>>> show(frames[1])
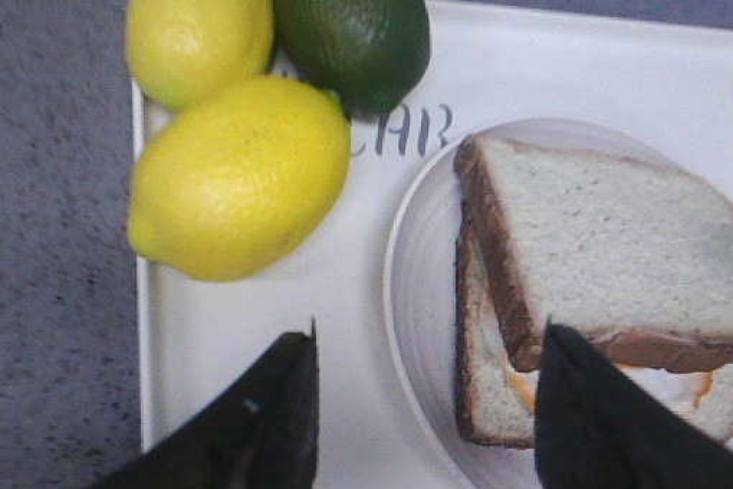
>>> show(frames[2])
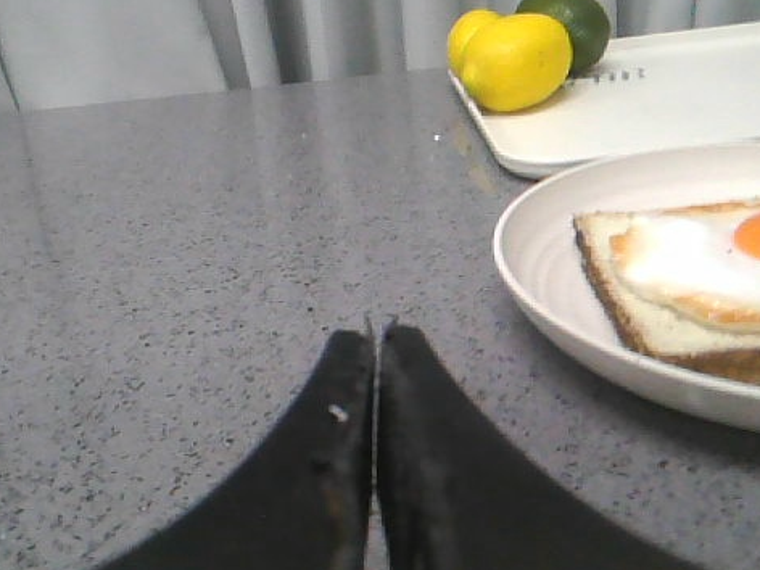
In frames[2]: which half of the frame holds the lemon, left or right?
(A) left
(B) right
B
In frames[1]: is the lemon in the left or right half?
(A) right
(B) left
B
